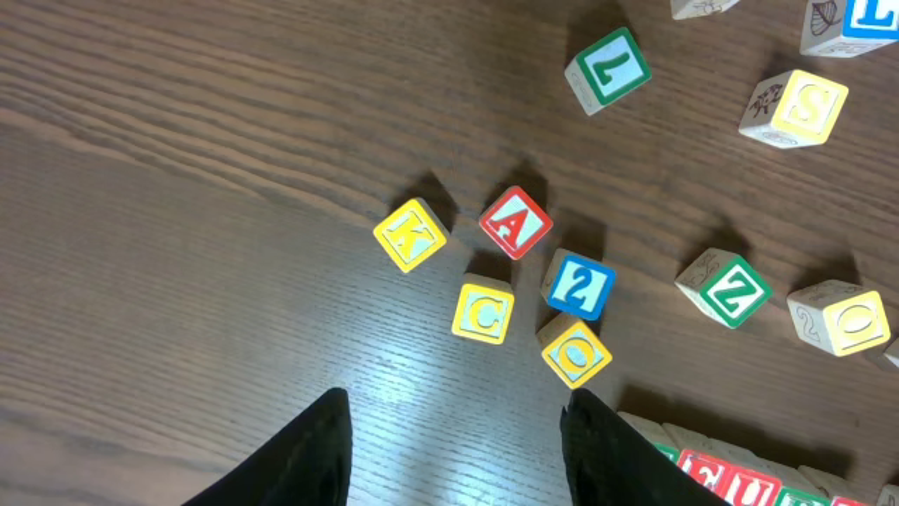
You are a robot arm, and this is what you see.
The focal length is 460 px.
Counting only the direction the gripper points, the yellow block at column 857, row 323 is ahead of the jaw tips by 131 mm.
The fingertips would draw even with the yellow cube at column 410, row 234 after a forward move of 156 mm.
The lateral shift required before the jaws line up with the yellow block at column 857, row 323 is 218 mm to the right.
The TCP must translate sideways to align with the yellow cube at column 410, row 234, by 22 mm to the left.
